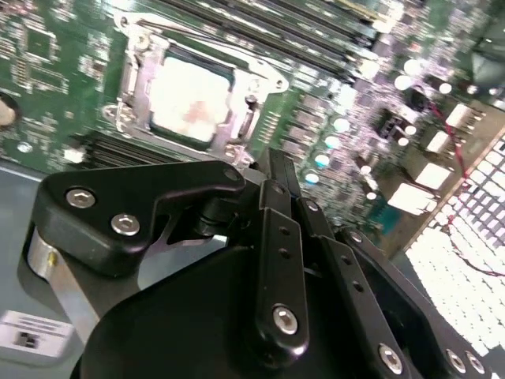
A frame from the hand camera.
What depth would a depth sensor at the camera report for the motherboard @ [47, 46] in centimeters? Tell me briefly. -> Approximately 18.3 cm.
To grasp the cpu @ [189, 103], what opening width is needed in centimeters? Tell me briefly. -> 4.7 cm
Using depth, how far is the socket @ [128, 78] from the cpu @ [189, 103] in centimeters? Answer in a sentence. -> The distance is about 3.9 cm.
